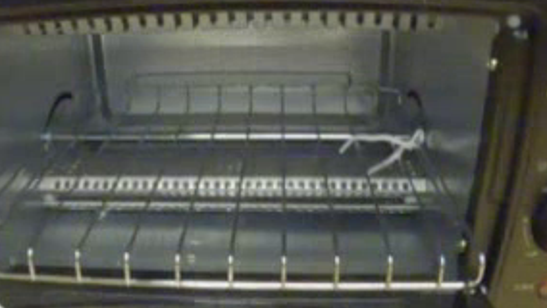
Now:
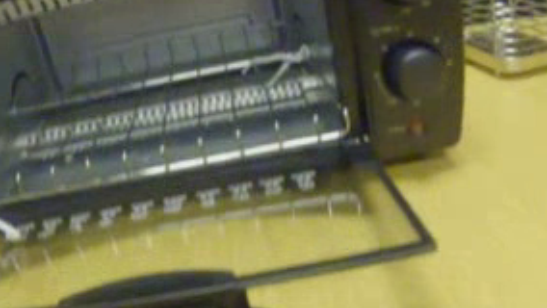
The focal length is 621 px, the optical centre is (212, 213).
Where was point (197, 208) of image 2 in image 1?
out of view
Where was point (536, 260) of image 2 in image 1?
out of view
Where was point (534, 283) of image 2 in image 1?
out of view
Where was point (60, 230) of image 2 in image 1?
out of view
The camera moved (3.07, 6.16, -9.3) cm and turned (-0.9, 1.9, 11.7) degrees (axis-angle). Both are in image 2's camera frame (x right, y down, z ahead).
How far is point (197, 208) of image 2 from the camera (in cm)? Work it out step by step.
In image 1: out of view, so can't triangulate
Depth ≈ 40.4 cm
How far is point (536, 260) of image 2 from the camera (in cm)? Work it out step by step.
In image 1: out of view, so can't triangulate
Depth ≈ 28.7 cm
